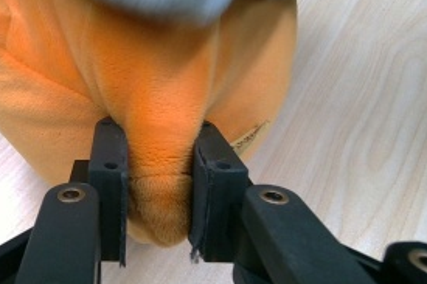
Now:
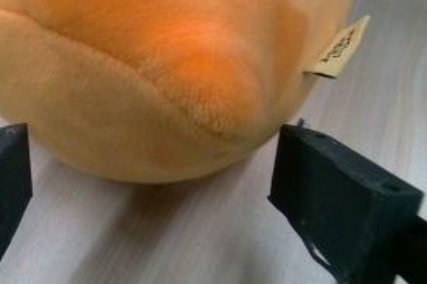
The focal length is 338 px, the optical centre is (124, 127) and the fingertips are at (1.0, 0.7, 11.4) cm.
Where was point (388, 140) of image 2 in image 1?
[313, 197]
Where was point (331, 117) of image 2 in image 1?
[271, 170]
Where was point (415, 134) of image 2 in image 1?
[335, 194]
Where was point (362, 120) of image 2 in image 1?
[296, 176]
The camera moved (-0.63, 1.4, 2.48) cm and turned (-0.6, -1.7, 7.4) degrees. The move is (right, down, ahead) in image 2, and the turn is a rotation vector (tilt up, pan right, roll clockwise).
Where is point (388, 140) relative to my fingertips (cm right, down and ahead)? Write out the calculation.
Match in image 1: (313, 197)
Lens distortion: small
Without the rotation = (313, 197) rotated by (0.6, 1.7, -7.4) degrees = (333, 169)
Parallax in x = 333 − 388 = -55 px
Pixels from centre = 333 − 124 = 209 px
Depth = (focal length × move right − pixels from centre × move ahead) ÷ parallax = (338 × (-0.63) − 209 × 2.48) ÷ (-55) = (-212.94 − 518.32) ÷ (-55) = -731.26 ÷ (-55) = 13.3 cm
Right of the camera = (x − centre x) × depth ÷ focal length = (388 − 124) × 13.3 ÷ 338 = 10.4 cm
Down from the camera = (y − centre y) × depth ÷ focal length = (140 − 127) × 13.3 ÷ 338 = 0.5 cm
From the fingertips = (right, down, depth) − fingertips = (10.4, 0.5, 13.3) − (1.0, 0.7, 11.4) = (9.4, -0.2, 1.9) cm
If I closed now, would that point be between the fingertips? no
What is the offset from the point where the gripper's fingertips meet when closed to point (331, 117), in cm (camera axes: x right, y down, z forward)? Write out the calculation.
Match in image 1: (271, 170)
Lens distortion: small
Without the rotation = (271, 170) rotated by (0.6, 1.7, -7.4) degrees = (287, 147)
Parallax in x = 287 − 331 = -44 px
Pixels from centre = 287 − 124 = 163 px
Depth = (focal length × move right − pixels from centre × move ahead) ÷ parallax = (338 × (-0.63) − 163 × 2.48) ÷ (-44) = (-212.94 − 404.24) ÷ (-44) = -617.18 ÷ (-44) = 14.0 cm
Right of the camera = (x − centre x) × depth ÷ focal length = (331 − 124) × 14.0 ÷ 338 = 8.6 cm
Down from the camera = (y − centre y) × depth ÷ focal length = (117 − 127) × 14.0 ÷ 338 = -0.4 cm
From the fingertips = (right, down, depth) − fingertips = (8.6, -0.4, 14.0) − (1.0, 0.7, 11.4) = (7.6, -1.1, 2.6) cm
If I closed now, would that point be between the fingertips? no
